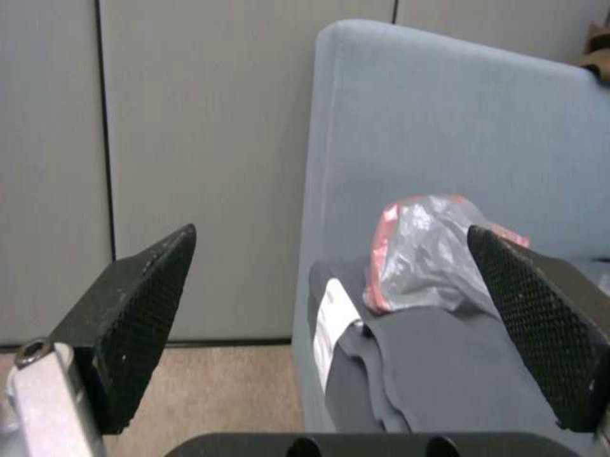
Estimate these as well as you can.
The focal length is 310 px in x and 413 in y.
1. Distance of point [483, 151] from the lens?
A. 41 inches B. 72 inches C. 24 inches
C
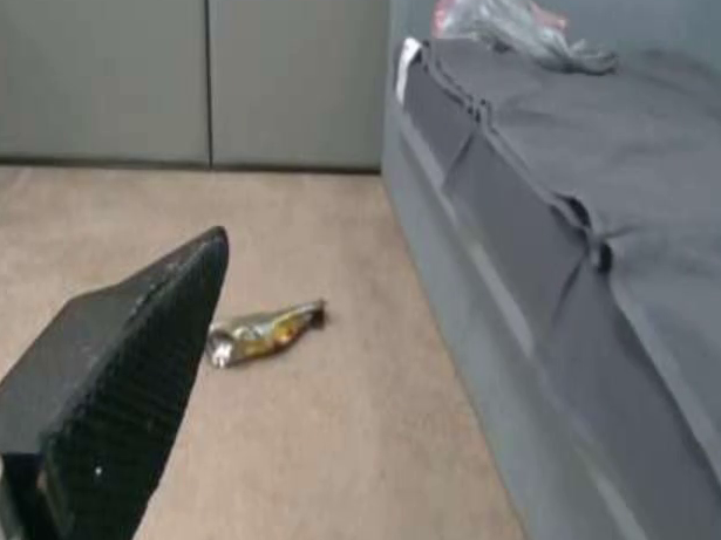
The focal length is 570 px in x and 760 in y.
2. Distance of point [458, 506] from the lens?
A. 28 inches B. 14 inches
A
